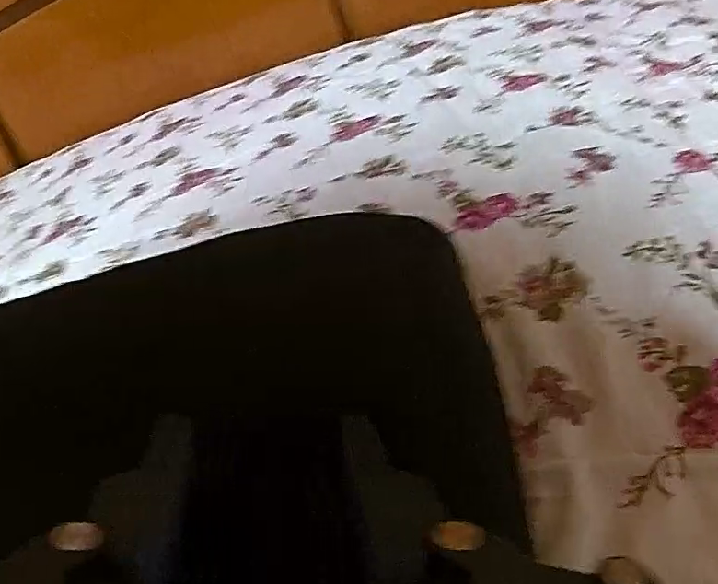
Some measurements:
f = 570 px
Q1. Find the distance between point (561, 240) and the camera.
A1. 20.6 cm

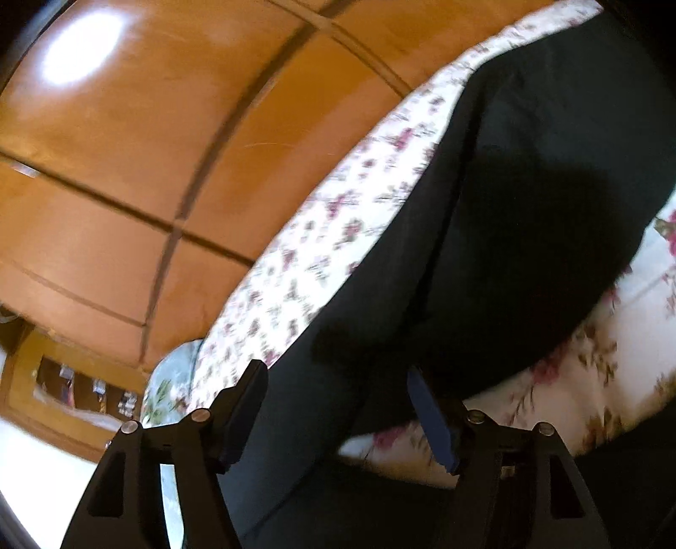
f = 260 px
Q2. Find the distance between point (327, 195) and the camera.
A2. 30.2 cm

